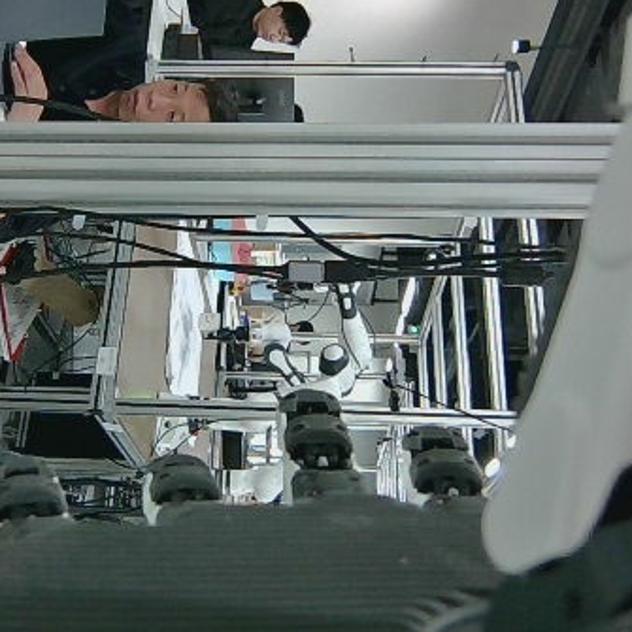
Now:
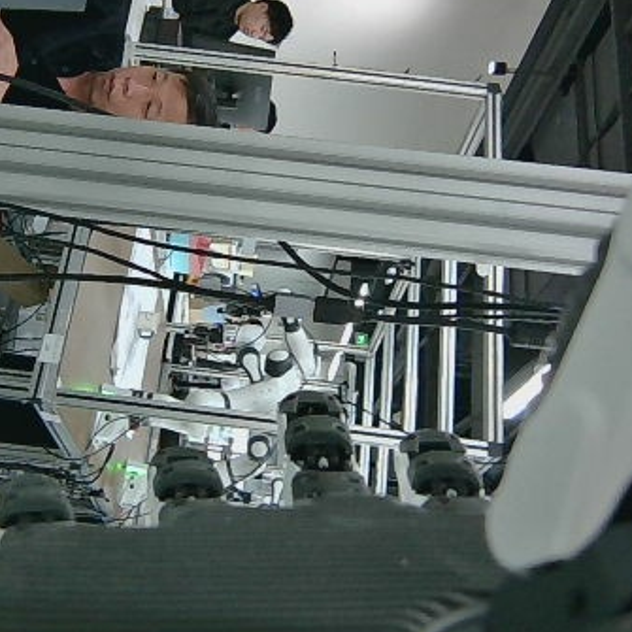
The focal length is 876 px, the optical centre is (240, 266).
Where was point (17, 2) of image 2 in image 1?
[41, 34]
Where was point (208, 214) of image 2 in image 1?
[224, 197]
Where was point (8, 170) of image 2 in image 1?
[47, 178]
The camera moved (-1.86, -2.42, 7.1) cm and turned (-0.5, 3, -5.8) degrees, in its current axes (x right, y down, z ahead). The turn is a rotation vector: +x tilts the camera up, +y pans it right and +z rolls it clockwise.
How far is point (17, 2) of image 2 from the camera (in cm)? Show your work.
Same point in image 1: (41, 34)
Lens distortion: small
With the camera's turn undone = (41, 34) rotated by (0.5, -3, 5.8) degrees = (17, 1)
Parallax in y = 1 - 2 = -1 px, too small to triangulate
Estimated depth ~ 116.5 cm
